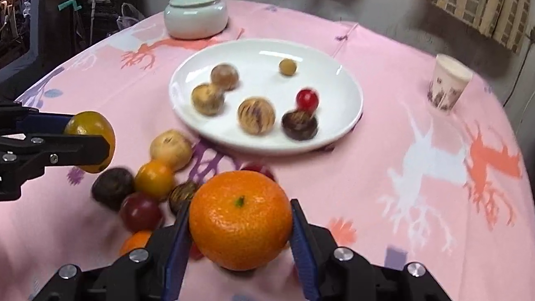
If this photo were rotated 180 degrees, which would then sit nearer the bottom edge, the bright orange mandarin at (240, 215) or the red cherry tomato at (308, 97)? Format: JSON
Answer: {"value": "the red cherry tomato"}
Does the bright orange mandarin at (240, 215) fail to be nearer the lens than the red cherry tomato at (308, 97)? Format: JSON
Answer: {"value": "no"}
Is the claim 'the red cherry tomato at (308, 97) is nearer the camera than the bright orange mandarin at (240, 215)' true? Format: JSON
Answer: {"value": "no"}
If the photo is trimmed a little at a time from the bottom, which of the red cherry tomato at (308, 97) or the bright orange mandarin at (240, 215) gets cut off first? Format: JSON
Answer: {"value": "the bright orange mandarin"}
